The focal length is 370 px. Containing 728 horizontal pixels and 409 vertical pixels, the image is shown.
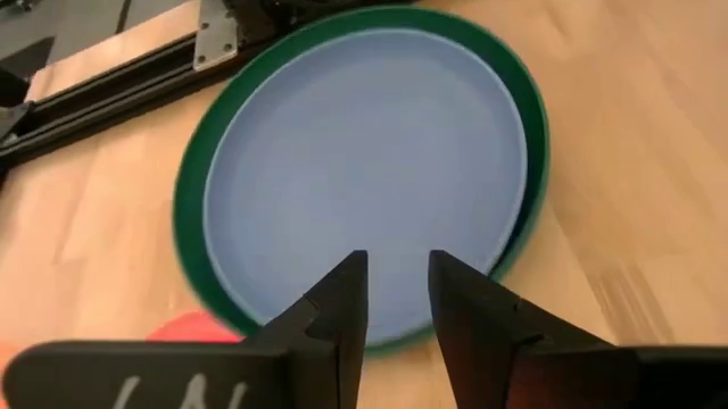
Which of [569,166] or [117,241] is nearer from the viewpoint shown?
[569,166]

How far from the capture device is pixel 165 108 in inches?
15.47

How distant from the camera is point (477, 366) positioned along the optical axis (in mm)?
77

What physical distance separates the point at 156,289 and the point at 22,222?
0.222m

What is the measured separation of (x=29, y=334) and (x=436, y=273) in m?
0.381

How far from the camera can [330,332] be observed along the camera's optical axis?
6.1 cm

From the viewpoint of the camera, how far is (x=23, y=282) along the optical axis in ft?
1.119

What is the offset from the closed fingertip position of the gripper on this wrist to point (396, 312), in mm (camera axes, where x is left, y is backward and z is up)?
(-5, -82, -35)

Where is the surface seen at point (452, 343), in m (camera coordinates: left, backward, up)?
(-0.021, -0.093, -0.034)

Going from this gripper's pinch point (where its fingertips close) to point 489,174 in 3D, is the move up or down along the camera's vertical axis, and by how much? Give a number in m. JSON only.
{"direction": "up", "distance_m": 0.038}

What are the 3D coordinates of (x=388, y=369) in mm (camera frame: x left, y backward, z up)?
(-12, -211, -93)

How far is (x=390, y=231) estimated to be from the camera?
223mm

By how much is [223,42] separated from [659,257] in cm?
39.4

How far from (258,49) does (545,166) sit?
0.925 feet

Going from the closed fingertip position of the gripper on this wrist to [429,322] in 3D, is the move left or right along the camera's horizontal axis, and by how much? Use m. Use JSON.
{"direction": "right", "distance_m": 0.020}

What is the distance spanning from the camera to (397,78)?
26.3cm

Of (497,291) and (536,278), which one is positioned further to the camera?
(536,278)

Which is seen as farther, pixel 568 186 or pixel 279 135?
pixel 279 135

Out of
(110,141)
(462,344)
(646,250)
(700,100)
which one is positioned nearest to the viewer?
(462,344)

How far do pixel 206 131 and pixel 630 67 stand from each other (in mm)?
308

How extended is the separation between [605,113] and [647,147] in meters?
0.034

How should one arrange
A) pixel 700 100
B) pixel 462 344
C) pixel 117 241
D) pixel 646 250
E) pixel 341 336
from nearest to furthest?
1. pixel 341 336
2. pixel 462 344
3. pixel 646 250
4. pixel 700 100
5. pixel 117 241

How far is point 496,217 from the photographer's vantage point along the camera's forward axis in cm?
19.3

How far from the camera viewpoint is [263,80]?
0.294m

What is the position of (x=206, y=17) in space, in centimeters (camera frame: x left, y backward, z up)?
(17.3, -39.4, 20.6)

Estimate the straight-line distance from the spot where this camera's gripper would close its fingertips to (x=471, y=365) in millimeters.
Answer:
36

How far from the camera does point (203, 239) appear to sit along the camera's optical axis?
250mm
